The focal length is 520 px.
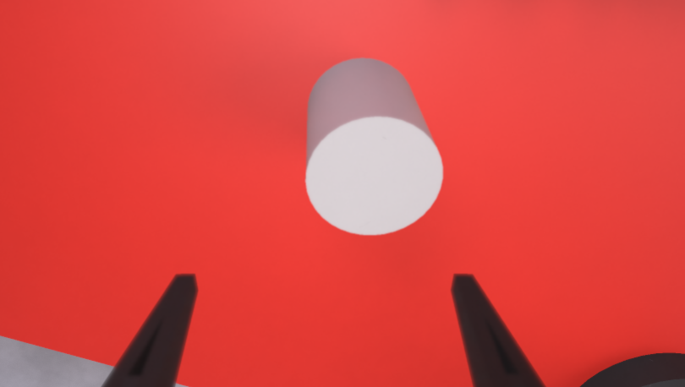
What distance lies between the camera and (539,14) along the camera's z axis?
0.187 m

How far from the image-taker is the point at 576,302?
0.863 feet

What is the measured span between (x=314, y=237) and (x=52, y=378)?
50.8 centimetres

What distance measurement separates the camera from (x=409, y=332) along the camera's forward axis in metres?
0.269

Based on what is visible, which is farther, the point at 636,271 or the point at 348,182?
the point at 636,271

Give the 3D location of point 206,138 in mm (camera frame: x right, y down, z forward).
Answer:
(-53, -21, 206)

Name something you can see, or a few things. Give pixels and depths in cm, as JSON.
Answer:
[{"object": "cylinder", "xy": [369, 149], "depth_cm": 15.3}]

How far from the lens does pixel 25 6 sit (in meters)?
0.177

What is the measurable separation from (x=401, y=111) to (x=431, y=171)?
0.020 m

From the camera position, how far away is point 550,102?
0.205 meters

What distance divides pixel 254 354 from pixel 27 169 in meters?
0.139

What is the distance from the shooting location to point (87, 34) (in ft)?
0.599

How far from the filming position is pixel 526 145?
0.215m

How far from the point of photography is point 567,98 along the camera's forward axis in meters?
0.204

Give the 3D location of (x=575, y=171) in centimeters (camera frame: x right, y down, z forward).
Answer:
(9.8, -0.9, 22.2)

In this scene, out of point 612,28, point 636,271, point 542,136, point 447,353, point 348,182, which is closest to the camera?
point 348,182

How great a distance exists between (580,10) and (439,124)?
6.3 centimetres

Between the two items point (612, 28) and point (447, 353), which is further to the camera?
point (447, 353)
